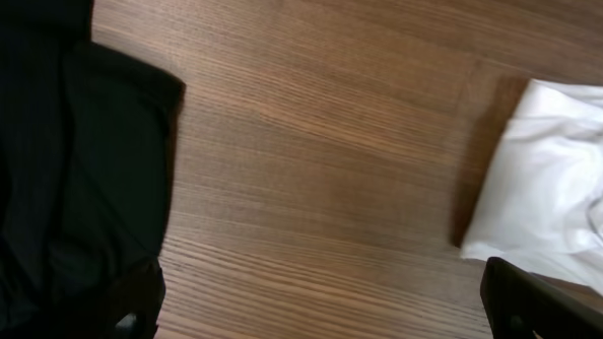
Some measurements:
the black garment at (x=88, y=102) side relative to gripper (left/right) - left
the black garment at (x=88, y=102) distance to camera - 243 millimetres
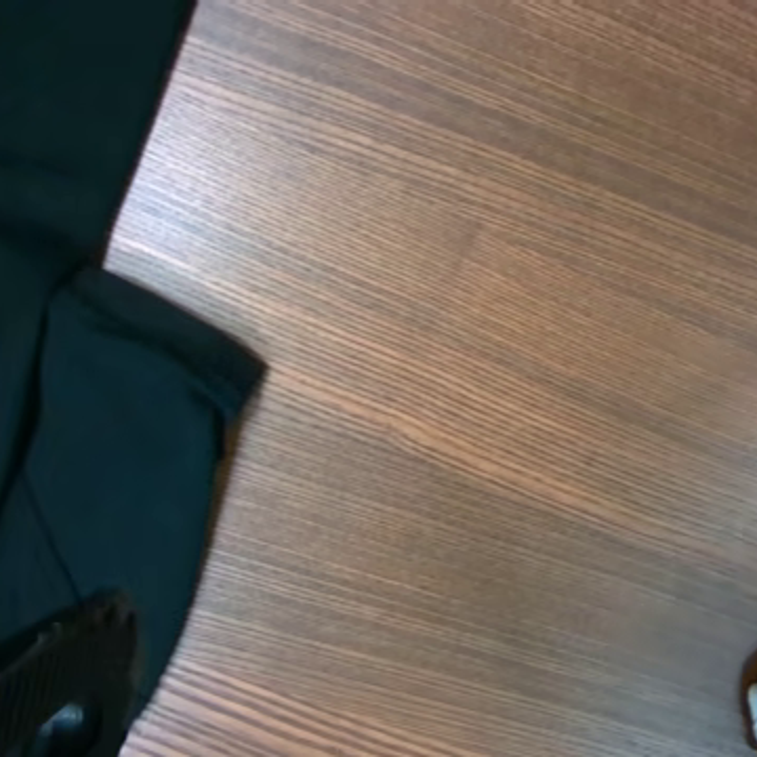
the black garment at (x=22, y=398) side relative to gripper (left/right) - left
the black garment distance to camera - 258 millimetres
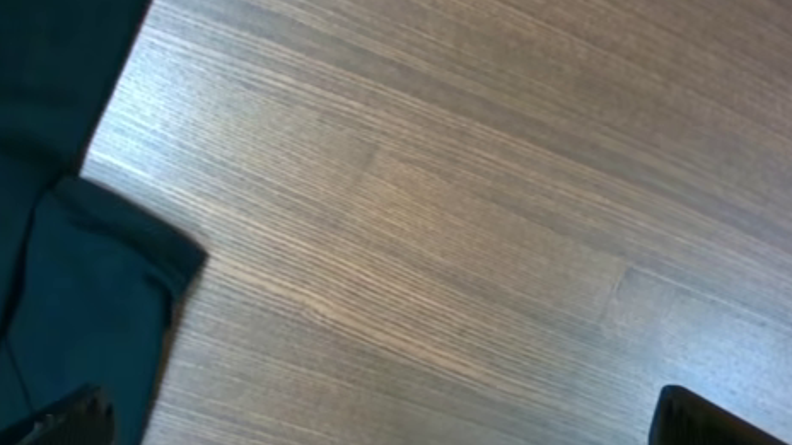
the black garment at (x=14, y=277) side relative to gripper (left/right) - left
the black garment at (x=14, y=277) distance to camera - 263 millimetres
